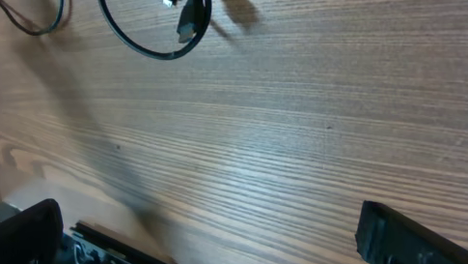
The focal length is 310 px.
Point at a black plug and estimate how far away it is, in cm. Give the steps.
Pixel: (193, 12)
Edge pixels: (182, 9), (204, 19)
Size in pixels = sqrt((204 - 182)**2 + (19 - 9)**2) = 24 px
Physical size ~ 1.9 cm
Depth = focal length * physical size / size in pixels = 310 * 1.9 / 24 = 24.5 cm
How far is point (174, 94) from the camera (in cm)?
33.2
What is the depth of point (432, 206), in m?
0.227
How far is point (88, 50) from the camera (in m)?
0.387
